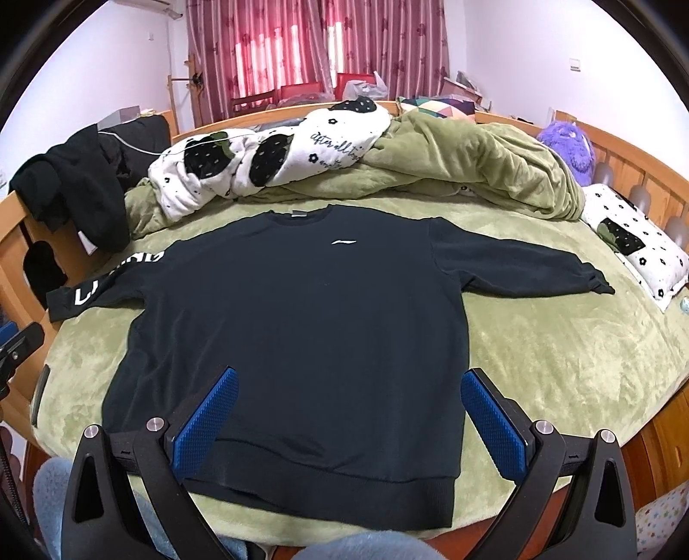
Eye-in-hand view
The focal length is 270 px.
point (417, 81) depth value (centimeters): 180.4
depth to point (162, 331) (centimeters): 35.8
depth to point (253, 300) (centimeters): 41.6
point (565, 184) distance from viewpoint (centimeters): 61.1
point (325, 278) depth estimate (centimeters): 45.0
